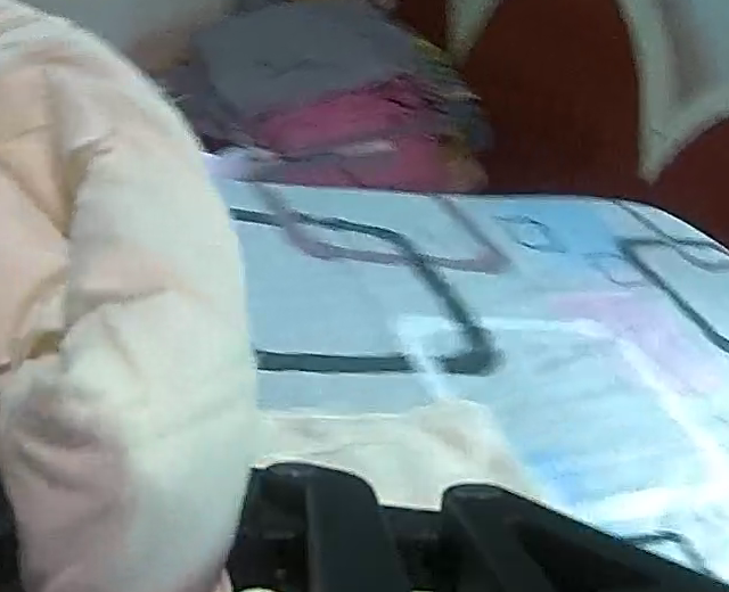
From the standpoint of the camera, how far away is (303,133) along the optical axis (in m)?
1.588

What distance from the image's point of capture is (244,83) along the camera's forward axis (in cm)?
170.7

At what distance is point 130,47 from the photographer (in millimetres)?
1994

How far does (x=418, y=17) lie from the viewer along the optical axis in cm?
209.5

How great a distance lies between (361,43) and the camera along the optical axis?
5.785 ft

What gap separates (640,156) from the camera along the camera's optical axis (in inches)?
59.57

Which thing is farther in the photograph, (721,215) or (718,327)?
(721,215)

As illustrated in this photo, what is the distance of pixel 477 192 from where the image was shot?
5.920 ft

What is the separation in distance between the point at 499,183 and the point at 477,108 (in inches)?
6.95

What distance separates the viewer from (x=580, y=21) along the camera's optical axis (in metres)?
1.630

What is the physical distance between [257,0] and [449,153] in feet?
2.326

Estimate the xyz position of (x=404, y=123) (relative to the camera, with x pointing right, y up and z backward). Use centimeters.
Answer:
(8.6, 33.7, -165.9)

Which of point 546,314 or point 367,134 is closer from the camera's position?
point 546,314

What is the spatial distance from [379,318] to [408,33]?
129.6cm

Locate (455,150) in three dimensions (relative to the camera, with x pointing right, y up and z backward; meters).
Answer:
(0.193, 0.295, -1.736)

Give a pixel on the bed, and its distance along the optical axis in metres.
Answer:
[671, 401], 0.696 metres

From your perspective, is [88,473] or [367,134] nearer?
[88,473]

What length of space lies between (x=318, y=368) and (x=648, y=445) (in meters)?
0.263
